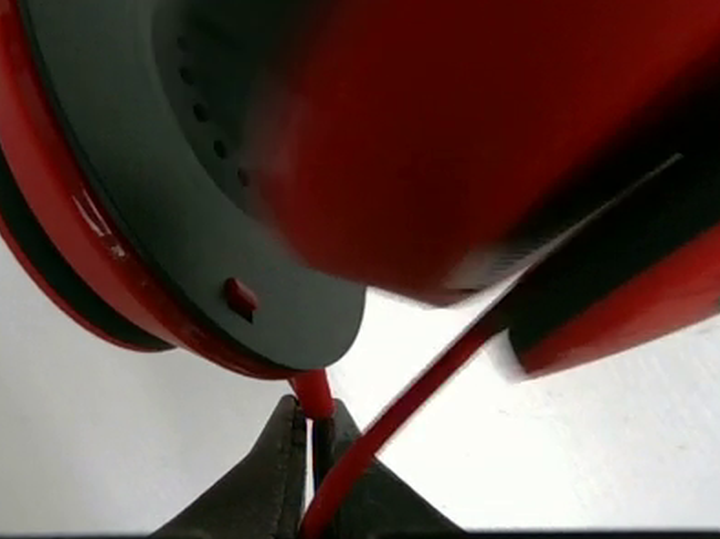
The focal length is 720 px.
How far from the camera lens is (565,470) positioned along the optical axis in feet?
1.28

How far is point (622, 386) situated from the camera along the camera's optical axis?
39.5 centimetres

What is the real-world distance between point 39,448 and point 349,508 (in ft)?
1.12

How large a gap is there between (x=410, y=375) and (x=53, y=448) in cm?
19.6

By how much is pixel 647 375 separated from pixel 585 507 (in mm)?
79

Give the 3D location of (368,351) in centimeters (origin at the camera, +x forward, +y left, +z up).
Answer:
(38.6, -0.4, -4.4)

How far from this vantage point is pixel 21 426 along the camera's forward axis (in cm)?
37.3

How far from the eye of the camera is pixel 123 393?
0.38m

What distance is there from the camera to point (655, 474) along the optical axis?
0.39m

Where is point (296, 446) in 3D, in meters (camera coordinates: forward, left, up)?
(0.110, 0.010, -0.027)

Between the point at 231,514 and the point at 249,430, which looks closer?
the point at 231,514

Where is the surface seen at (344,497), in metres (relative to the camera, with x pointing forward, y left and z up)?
(0.089, 0.002, -0.029)

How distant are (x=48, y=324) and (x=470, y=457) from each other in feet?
0.78

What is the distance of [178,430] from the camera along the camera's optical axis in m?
0.38

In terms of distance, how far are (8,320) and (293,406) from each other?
30.1cm

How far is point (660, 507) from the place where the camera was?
15.50 inches

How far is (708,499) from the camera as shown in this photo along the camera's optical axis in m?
0.40

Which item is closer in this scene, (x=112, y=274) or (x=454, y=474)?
(x=112, y=274)

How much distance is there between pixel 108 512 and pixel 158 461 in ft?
0.13

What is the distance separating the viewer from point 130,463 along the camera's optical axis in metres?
0.38
